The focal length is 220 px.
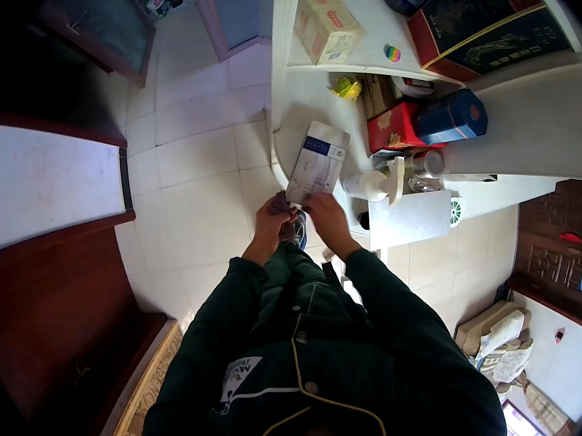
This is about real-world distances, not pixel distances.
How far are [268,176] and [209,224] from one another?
0.51 m

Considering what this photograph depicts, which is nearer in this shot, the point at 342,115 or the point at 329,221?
the point at 329,221

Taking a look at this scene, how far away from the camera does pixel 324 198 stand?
1.493ft

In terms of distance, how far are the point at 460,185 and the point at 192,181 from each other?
1.48 m

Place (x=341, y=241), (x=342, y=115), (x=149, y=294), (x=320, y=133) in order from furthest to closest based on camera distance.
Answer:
1. (x=149, y=294)
2. (x=342, y=115)
3. (x=320, y=133)
4. (x=341, y=241)

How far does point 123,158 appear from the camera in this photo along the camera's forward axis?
1218mm

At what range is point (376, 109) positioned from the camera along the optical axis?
0.50m

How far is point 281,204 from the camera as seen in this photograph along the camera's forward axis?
0.47 metres

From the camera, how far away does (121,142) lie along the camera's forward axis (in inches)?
48.66

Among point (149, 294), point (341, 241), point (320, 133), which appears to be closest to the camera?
point (341, 241)

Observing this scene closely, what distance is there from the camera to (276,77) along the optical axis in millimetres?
525

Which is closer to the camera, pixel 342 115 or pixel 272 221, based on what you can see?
pixel 272 221

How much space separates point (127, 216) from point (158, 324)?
2.881ft

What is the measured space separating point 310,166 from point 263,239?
19.7 centimetres

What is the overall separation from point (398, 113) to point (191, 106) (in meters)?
1.40

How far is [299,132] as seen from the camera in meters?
0.56

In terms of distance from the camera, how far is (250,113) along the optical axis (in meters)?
1.36

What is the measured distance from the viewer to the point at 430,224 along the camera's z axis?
54.2 centimetres

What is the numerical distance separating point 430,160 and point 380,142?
0.461 feet

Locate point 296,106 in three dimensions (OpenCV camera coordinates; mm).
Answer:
(11, -298, 544)

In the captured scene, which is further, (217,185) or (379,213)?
(217,185)

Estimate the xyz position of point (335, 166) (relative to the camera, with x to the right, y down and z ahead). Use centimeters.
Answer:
(10.1, -12.0, 50.0)

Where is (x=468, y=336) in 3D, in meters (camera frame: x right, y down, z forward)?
(2.010, 1.350, 1.669)
